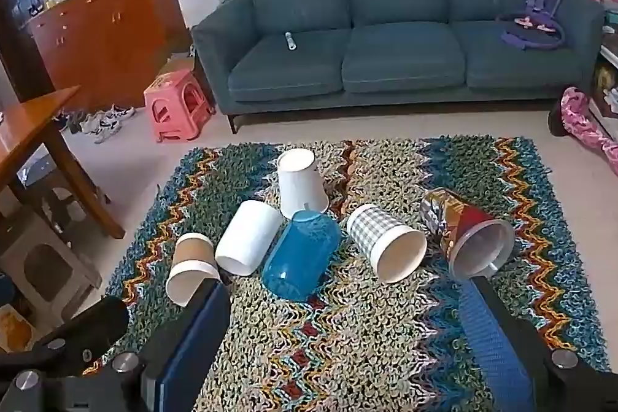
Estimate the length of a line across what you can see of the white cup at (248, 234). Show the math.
True size ~ 10.2 cm
Edge pixels: (229, 272), (266, 203)
Apparent size = sqrt((266 - 229)**2 + (272 - 203)**2) = 78 px
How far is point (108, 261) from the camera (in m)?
1.407
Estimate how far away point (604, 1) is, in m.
1.675
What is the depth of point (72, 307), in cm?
119.2
